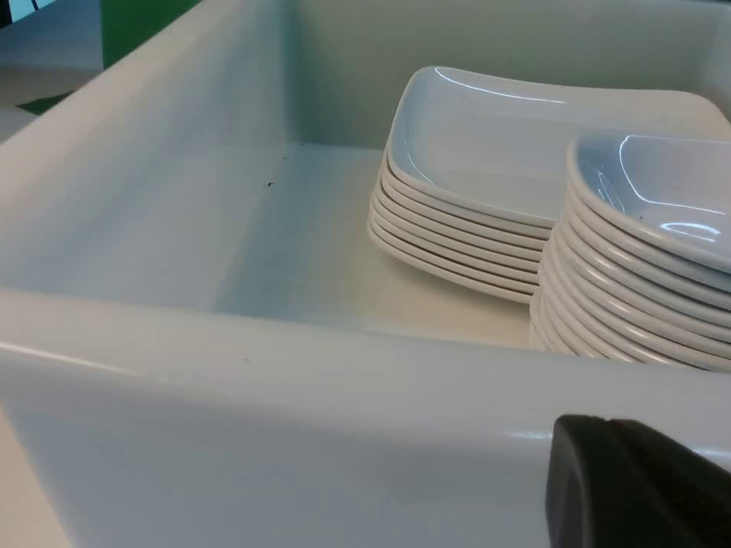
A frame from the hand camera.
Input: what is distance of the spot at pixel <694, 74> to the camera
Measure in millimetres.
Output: 563 mm
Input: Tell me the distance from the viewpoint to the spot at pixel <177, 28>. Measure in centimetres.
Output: 37.1 cm
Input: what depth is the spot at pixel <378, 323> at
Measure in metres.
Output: 0.390 m
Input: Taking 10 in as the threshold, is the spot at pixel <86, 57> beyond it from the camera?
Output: Yes
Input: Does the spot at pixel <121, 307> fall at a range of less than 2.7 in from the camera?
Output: No
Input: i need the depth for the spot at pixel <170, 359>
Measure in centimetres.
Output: 14.4 cm
